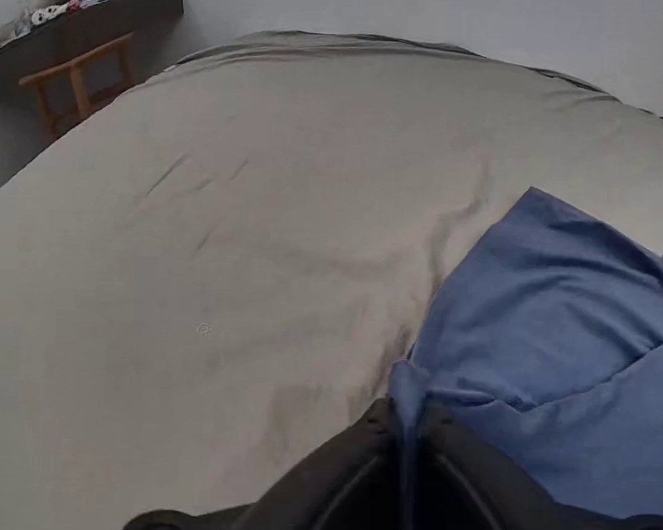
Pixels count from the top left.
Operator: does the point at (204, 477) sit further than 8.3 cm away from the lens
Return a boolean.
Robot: true
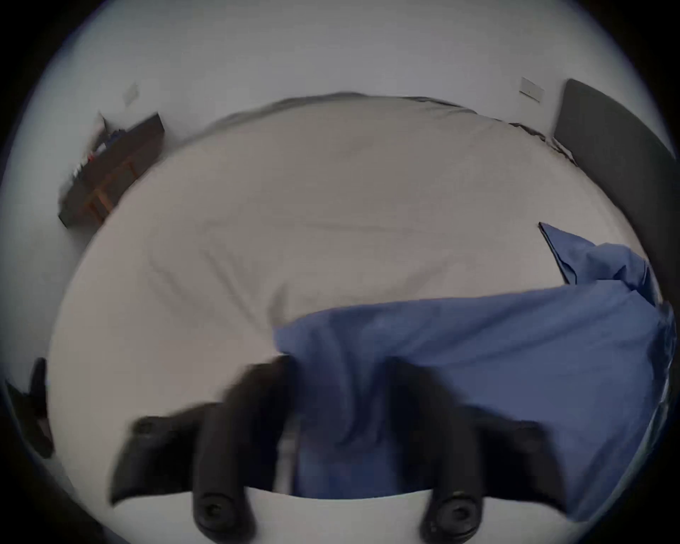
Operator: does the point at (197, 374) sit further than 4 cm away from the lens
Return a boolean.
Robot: true
